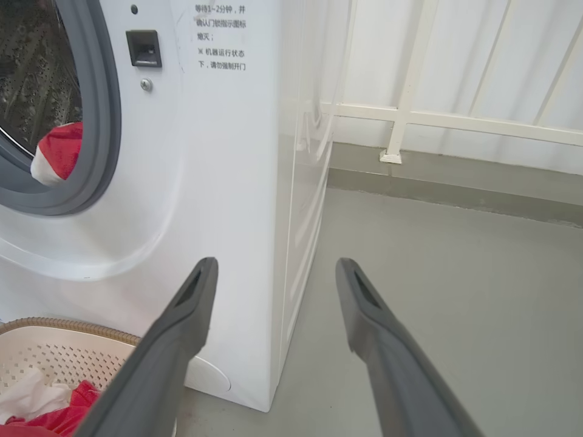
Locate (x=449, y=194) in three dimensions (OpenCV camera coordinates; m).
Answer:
(0.500, -0.074, 0.997)

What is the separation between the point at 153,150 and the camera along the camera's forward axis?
9.36 inches

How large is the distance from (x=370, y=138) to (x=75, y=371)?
1.114 metres

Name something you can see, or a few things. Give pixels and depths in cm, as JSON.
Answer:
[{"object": "white washing machine", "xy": [218, 151], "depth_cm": 20.6}]

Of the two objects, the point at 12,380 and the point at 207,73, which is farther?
the point at 12,380

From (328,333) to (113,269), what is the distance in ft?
1.336

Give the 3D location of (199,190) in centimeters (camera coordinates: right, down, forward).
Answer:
(-7.2, -2.2, 22.6)

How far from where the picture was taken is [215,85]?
183mm

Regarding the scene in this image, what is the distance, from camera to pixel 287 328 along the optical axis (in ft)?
1.367

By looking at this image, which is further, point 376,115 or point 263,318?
point 376,115

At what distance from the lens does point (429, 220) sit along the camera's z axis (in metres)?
0.944

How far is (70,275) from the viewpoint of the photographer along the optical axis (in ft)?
1.116

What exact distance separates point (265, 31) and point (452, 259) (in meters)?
0.789

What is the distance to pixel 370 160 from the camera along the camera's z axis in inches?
43.00

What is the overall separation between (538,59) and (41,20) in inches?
50.19

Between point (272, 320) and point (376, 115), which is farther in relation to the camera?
point (376, 115)

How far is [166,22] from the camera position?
0.616 feet

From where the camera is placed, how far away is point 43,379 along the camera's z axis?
40.3 cm
